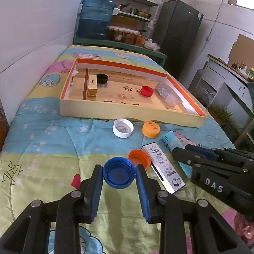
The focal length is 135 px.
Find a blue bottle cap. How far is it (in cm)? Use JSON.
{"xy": [119, 175], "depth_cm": 11.6}
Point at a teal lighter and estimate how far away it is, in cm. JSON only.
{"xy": [170, 139], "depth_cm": 20.0}
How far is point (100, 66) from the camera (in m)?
0.352
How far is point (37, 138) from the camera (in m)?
0.158
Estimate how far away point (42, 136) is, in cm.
16.2
